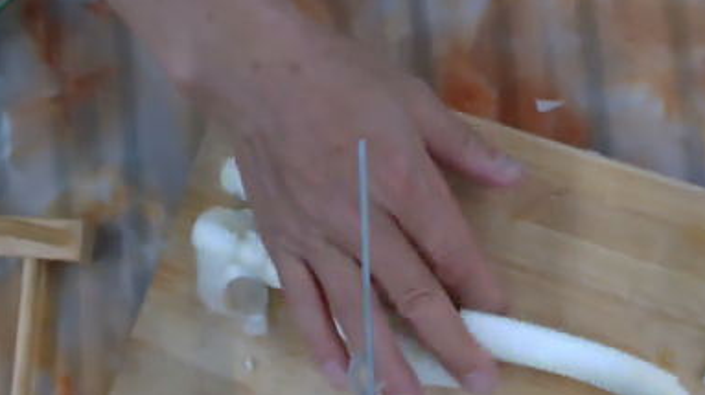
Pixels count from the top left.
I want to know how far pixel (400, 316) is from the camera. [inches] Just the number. 14.3
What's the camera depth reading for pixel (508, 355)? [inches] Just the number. 13.9
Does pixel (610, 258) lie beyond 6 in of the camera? Yes.
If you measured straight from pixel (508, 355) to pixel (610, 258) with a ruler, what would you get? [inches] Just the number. 2.6
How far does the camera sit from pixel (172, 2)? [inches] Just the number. 12.6
